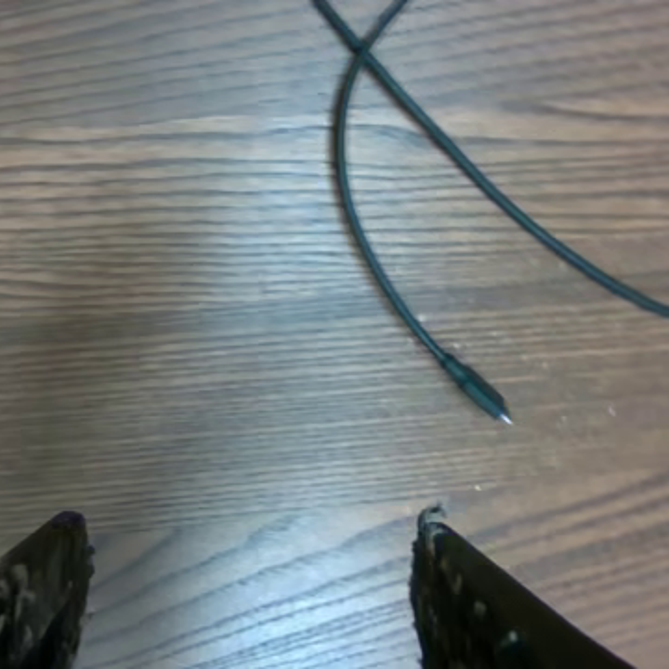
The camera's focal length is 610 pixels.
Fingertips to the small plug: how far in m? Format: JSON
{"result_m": 0.180}
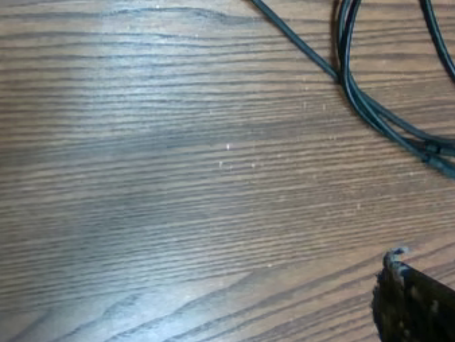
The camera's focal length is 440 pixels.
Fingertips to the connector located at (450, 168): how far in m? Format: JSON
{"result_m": 0.268}
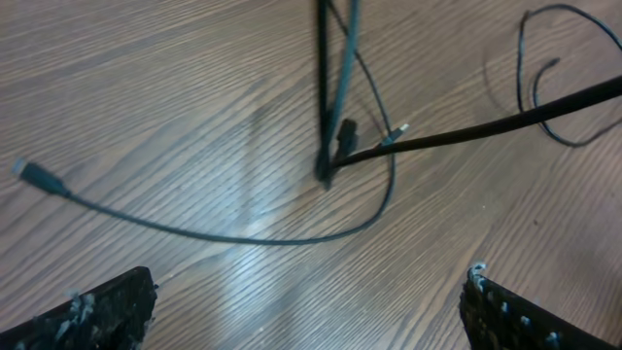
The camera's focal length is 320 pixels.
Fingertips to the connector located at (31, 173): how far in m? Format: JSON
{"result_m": 0.278}
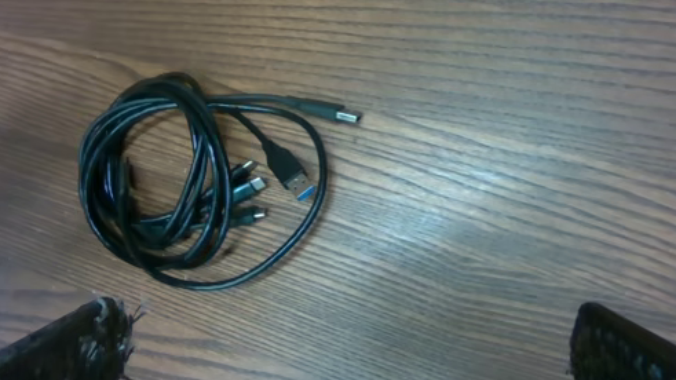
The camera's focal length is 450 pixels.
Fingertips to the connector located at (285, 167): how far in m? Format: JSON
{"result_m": 0.191}
